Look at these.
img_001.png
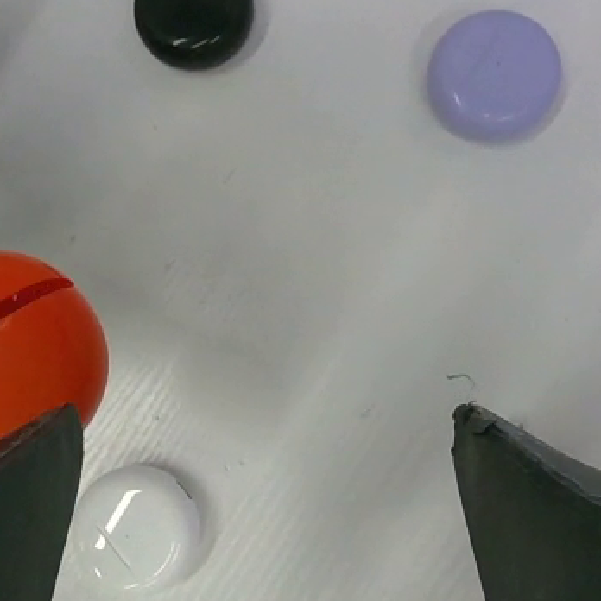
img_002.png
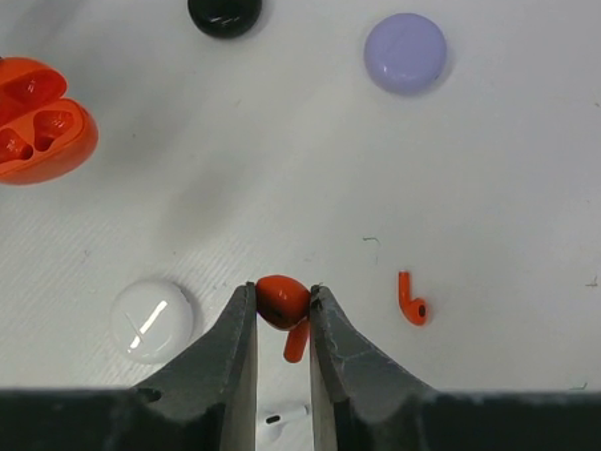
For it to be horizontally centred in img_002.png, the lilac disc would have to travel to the left.
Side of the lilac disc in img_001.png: right.
